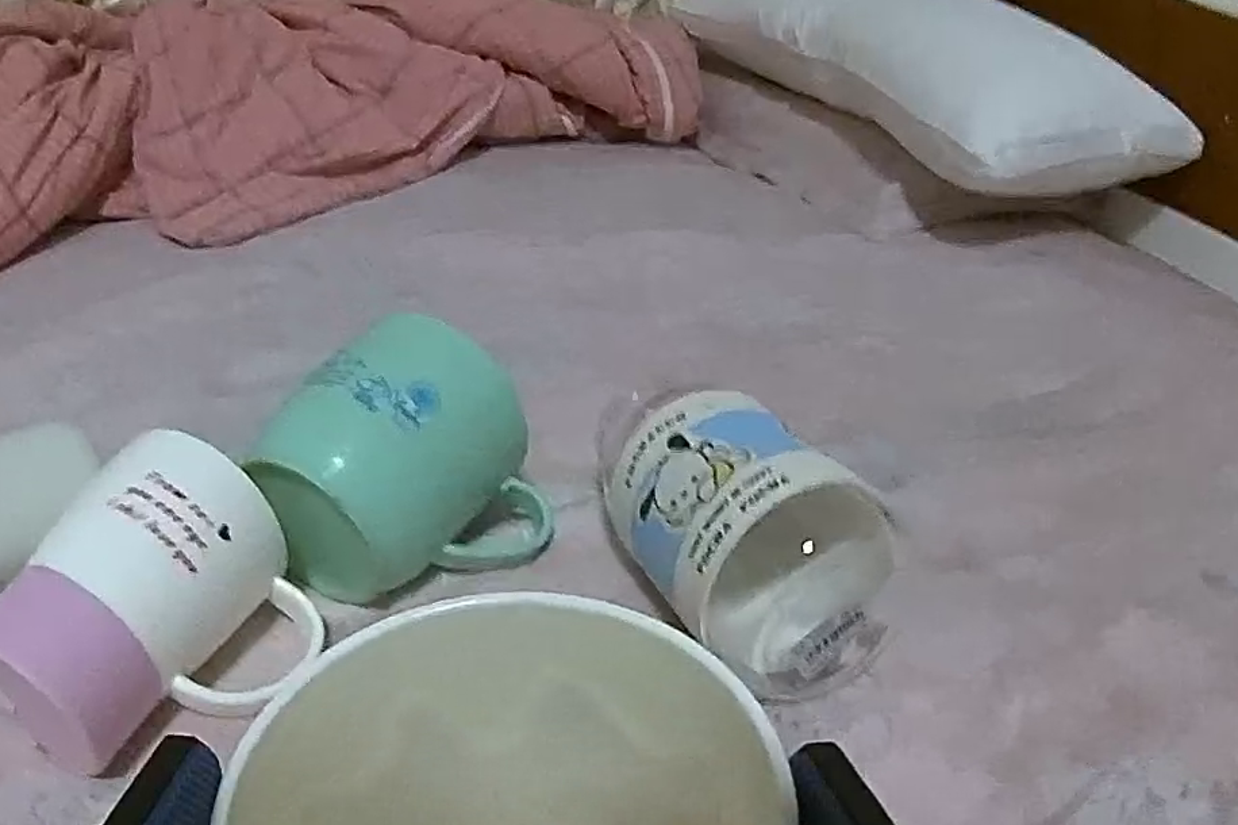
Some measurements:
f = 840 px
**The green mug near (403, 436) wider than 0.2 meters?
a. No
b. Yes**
a. No

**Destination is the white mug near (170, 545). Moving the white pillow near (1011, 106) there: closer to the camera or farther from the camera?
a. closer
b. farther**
a. closer

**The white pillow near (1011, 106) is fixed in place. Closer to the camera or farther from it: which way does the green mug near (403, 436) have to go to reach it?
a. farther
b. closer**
a. farther

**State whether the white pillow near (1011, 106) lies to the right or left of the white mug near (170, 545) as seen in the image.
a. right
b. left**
a. right

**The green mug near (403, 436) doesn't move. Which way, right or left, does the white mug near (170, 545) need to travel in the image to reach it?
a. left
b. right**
b. right

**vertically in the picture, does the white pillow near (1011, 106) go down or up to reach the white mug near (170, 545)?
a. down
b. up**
a. down

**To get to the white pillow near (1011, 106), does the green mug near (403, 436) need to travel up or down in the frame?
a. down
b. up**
b. up

